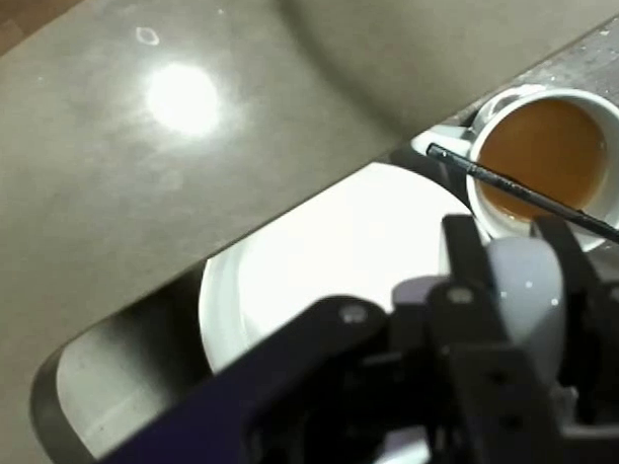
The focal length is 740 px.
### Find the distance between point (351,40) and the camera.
It's 9.4 inches away.

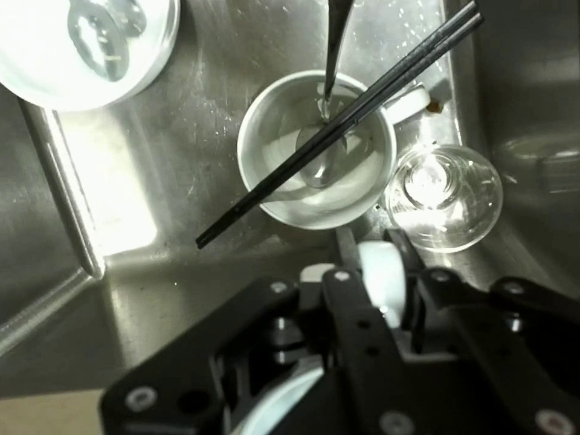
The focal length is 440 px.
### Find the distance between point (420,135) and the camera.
It's 14.3 inches away.

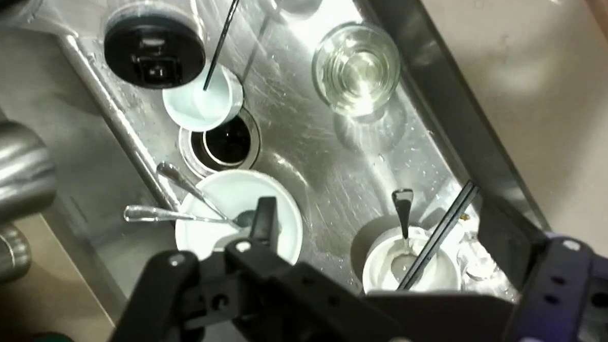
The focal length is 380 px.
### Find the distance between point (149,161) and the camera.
It's 21.4 inches away.

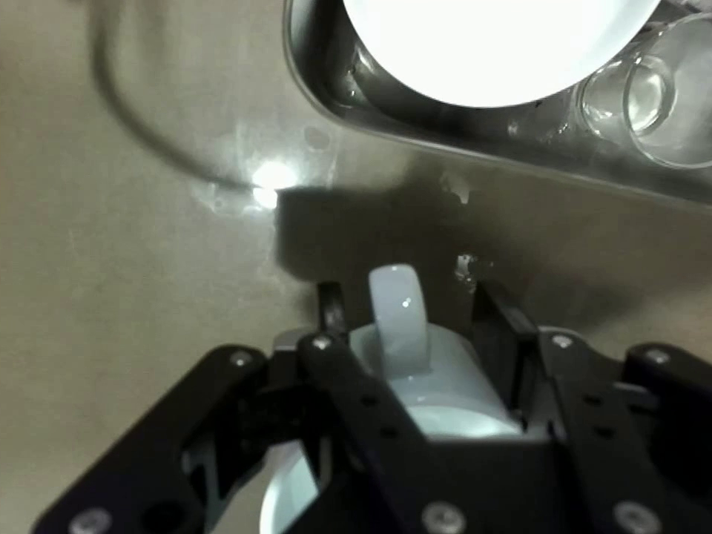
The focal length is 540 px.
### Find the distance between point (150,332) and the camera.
It's 8.2 inches away.

